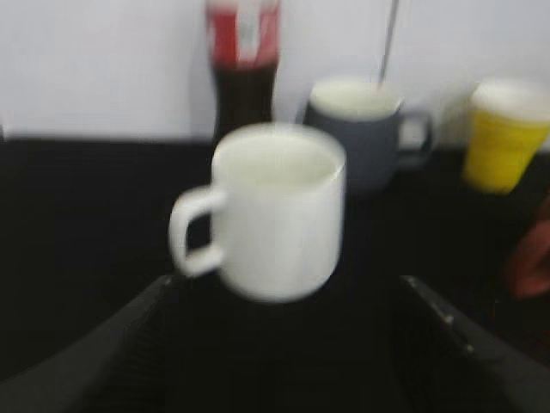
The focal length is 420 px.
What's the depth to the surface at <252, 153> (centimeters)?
26.1cm
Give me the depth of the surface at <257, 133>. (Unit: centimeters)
26.6cm
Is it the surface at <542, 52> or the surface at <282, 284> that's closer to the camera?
the surface at <282, 284>
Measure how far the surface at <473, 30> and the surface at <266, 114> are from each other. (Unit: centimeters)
20.1cm
